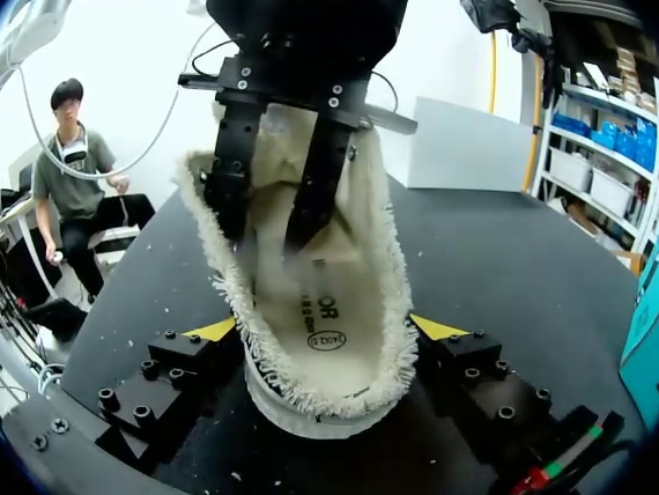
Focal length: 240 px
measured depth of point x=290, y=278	14.0 cm
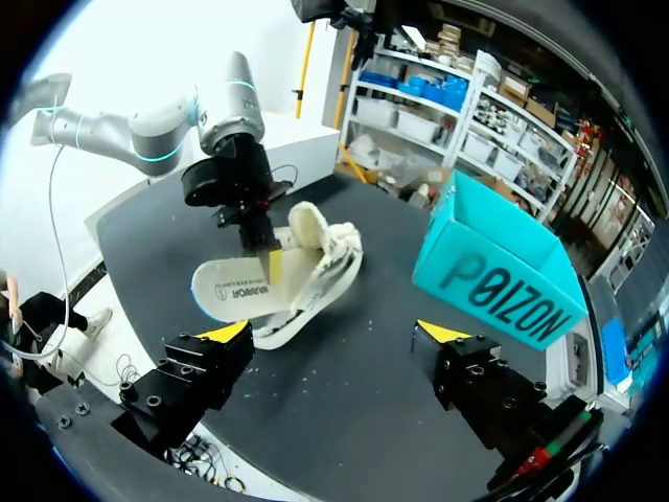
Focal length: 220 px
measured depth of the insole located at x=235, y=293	20.8 cm
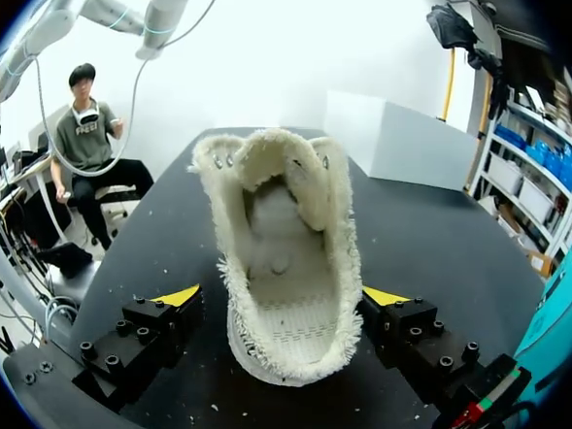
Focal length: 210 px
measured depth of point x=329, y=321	11.4 cm
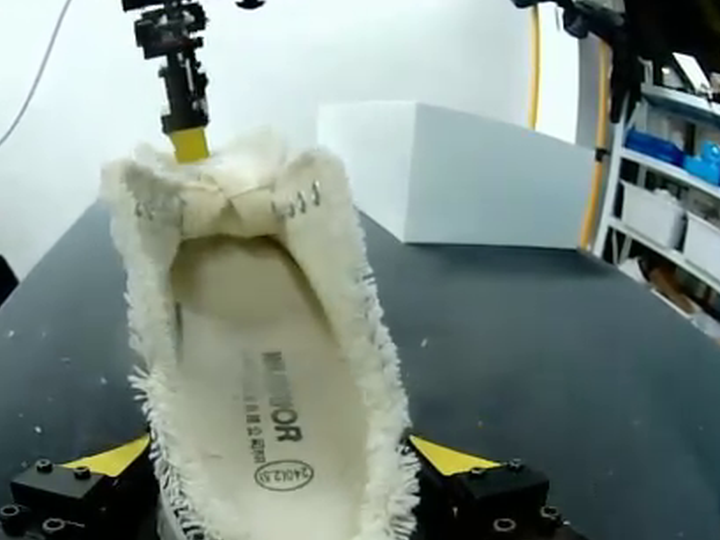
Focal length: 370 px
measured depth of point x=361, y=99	148.0 cm
